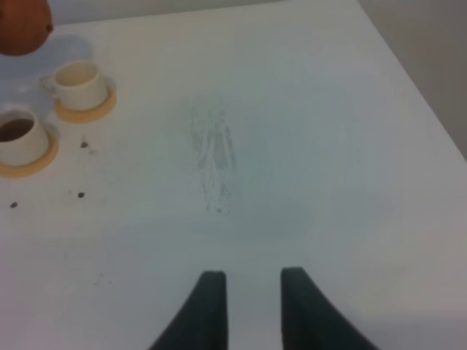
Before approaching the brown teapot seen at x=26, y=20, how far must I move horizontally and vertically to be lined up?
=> Left: 20.1 centimetres; up: 5.1 centimetres
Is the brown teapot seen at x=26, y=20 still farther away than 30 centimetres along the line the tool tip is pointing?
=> Yes
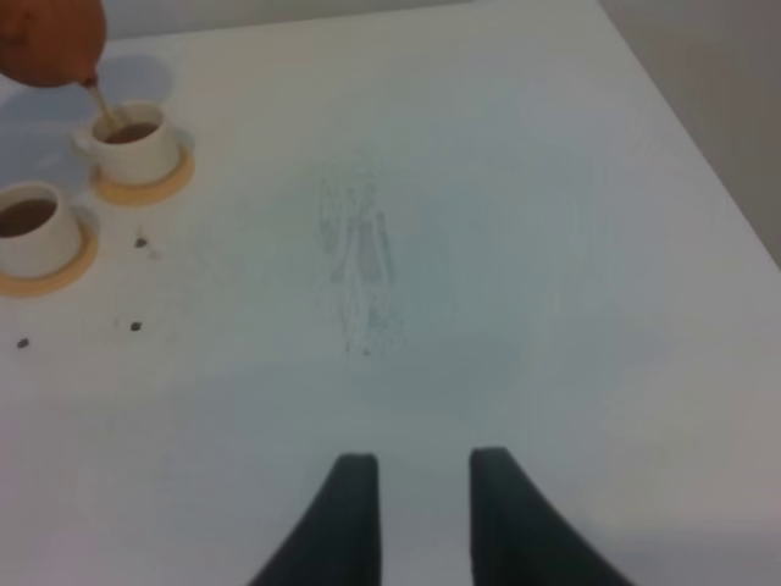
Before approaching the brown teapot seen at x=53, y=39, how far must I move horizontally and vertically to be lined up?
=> Left: 19.3 centimetres; up: 4.9 centimetres
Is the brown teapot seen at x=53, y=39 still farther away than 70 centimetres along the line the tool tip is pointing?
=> No
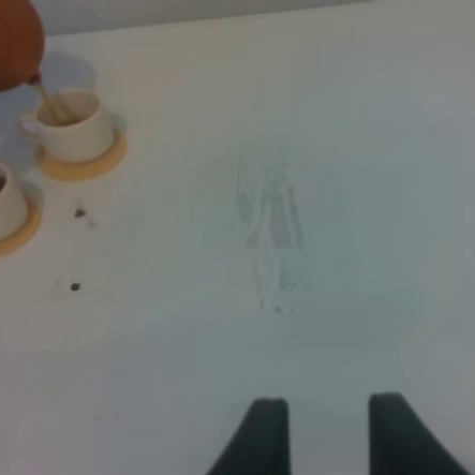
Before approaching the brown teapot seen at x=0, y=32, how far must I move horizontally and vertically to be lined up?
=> Left: 19.4 centimetres; up: 5.0 centimetres
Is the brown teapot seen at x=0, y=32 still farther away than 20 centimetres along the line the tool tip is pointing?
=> Yes
